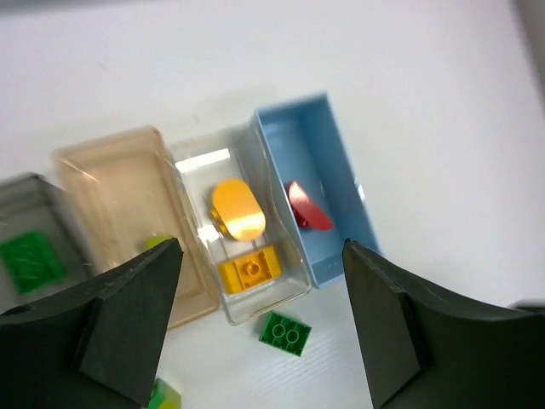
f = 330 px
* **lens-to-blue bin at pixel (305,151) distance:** 36.8 centimeters
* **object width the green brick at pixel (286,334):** 3.2 centimeters
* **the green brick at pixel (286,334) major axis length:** 4.5 centimeters
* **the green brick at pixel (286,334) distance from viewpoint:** 33.3 centimeters
